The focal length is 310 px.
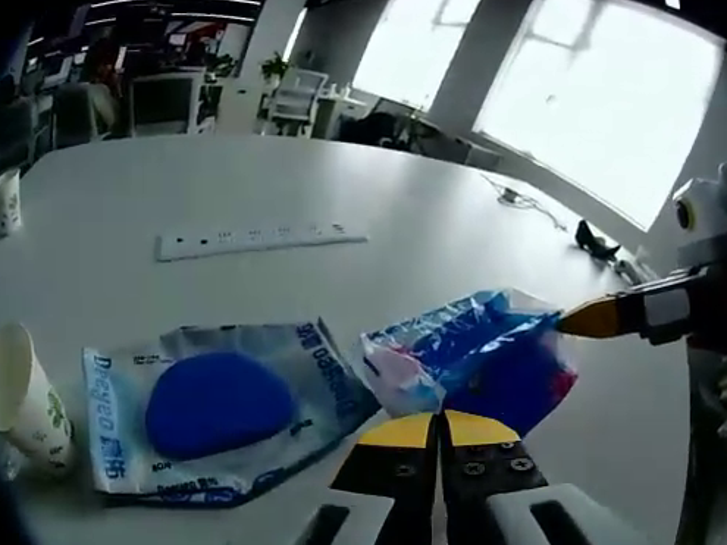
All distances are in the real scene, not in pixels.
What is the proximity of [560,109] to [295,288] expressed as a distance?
96.74 inches

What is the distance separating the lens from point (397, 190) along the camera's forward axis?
687 mm

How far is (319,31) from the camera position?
14.258 feet

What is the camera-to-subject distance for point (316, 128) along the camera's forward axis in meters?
3.040

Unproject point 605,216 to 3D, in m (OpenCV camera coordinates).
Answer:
(1.587, -0.398, 1.583)

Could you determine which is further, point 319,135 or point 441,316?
point 319,135

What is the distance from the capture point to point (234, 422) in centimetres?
17.5

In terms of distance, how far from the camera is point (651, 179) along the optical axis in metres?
1.294

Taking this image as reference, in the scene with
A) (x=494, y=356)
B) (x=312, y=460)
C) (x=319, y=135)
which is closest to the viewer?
(x=494, y=356)

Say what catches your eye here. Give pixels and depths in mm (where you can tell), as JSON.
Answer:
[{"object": "white power strip", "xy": [260, 237], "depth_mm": 381}, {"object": "paper cup", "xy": [19, 397]}, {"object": "dark cable", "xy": [592, 237]}, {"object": "white table", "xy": [413, 235], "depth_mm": 504}]

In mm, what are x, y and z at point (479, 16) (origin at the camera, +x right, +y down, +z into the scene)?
(962, -2563, 2140)

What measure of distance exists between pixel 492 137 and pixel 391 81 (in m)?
1.703

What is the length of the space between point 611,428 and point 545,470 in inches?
5.32

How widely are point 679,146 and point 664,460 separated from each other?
212.3cm

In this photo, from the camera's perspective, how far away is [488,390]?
14.5 cm

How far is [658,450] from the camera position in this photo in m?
0.203

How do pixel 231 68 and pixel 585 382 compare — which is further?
pixel 231 68

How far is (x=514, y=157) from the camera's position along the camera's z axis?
6.920 feet
